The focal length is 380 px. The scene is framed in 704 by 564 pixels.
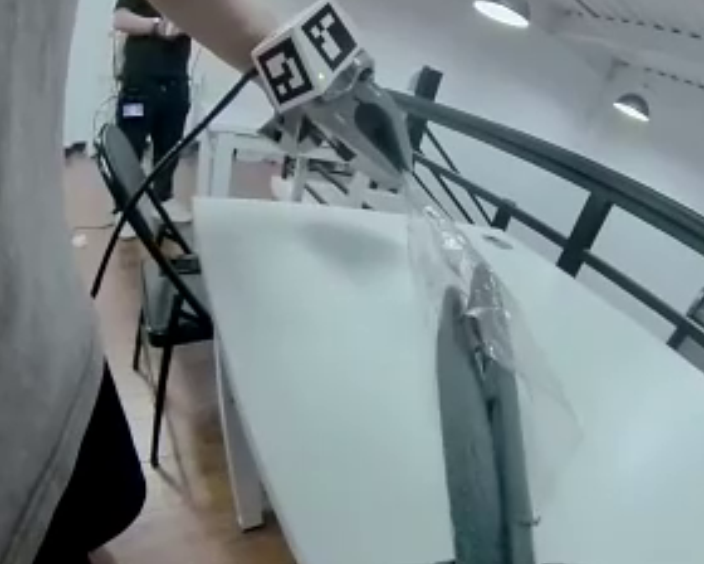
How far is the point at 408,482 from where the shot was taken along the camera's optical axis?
0.656ft

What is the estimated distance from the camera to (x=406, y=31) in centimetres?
425.1

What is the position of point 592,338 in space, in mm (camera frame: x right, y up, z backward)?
(307, -63, -421)

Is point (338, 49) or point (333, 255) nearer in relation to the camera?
point (338, 49)

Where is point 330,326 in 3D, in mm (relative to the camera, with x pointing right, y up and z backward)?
(-19, -38, -342)

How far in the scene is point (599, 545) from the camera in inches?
6.22

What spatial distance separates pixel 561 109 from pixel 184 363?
5.976 m

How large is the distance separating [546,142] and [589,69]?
219.60 inches

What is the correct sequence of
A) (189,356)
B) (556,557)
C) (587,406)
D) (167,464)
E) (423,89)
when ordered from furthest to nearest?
(423,89) → (189,356) → (167,464) → (587,406) → (556,557)

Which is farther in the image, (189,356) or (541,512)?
(189,356)

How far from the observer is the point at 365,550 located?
6.28 inches

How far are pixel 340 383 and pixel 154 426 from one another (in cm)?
95.0

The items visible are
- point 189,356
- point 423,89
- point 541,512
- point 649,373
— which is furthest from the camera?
point 423,89

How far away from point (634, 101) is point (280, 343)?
18.785 ft

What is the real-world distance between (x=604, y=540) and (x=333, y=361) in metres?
0.235

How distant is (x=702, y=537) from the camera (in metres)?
0.151

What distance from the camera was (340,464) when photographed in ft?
0.683

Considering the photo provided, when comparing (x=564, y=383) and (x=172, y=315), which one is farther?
(x=172, y=315)

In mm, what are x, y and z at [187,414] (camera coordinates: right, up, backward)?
(-565, -403, -1253)

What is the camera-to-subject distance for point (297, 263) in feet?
1.463

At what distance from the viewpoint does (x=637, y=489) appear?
0.198 metres

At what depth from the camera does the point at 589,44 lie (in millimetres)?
4694

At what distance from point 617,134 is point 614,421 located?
6.540m
